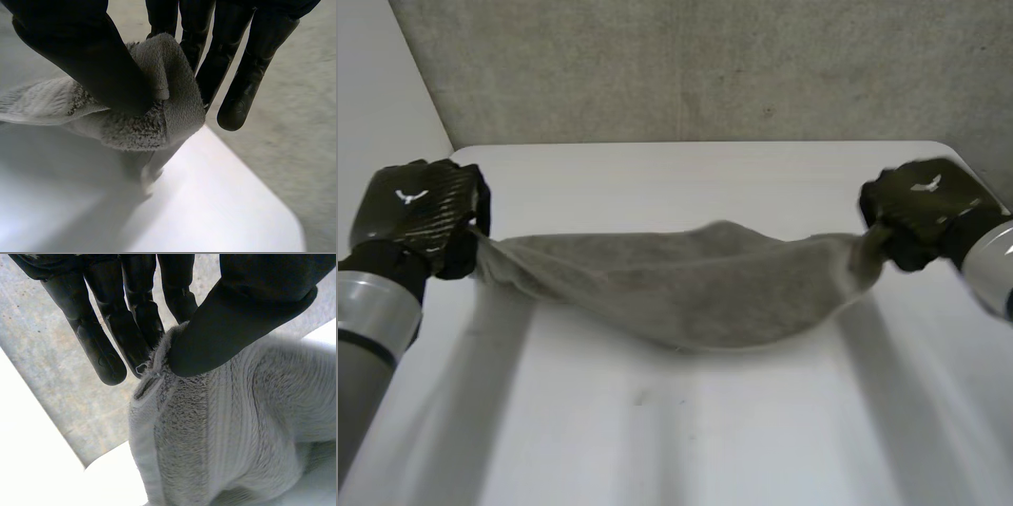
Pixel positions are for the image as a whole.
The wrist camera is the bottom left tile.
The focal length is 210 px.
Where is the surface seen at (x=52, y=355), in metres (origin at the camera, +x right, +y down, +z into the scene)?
(-0.384, -0.087, 0.677)

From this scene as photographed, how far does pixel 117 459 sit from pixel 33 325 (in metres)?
0.509

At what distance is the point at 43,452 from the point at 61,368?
0.270 meters

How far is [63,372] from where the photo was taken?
0.689m

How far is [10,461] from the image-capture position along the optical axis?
45.4 cm

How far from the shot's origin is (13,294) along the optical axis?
0.636 metres

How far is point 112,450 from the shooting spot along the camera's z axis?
2.416 ft

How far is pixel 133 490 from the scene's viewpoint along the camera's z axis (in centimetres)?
45.5

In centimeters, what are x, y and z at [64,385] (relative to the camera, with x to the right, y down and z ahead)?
(-35.2, 1.5, 69.6)

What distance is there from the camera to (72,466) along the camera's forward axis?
0.654 metres

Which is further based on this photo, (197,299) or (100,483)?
(197,299)

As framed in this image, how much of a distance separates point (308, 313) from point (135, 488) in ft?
2.898

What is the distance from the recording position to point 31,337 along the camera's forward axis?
66.0 centimetres

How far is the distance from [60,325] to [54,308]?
0.053 meters

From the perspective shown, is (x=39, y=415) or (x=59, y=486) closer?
(x=59, y=486)

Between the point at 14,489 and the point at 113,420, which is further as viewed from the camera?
the point at 113,420

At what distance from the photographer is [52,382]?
2.257 feet

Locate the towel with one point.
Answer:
[210, 427]
